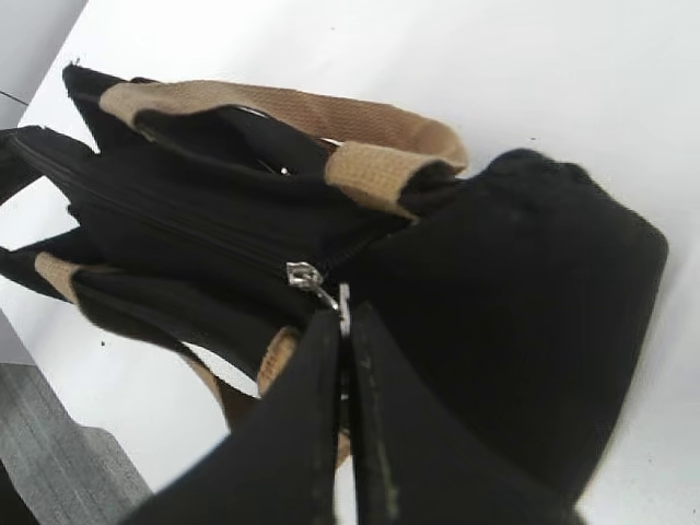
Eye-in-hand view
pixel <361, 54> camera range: 40.4cm.
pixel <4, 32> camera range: 61.6cm.
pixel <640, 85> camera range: 29.4cm.
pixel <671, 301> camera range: 26.4cm.
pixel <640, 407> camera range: 26.0cm.
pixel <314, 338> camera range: 10.2cm.
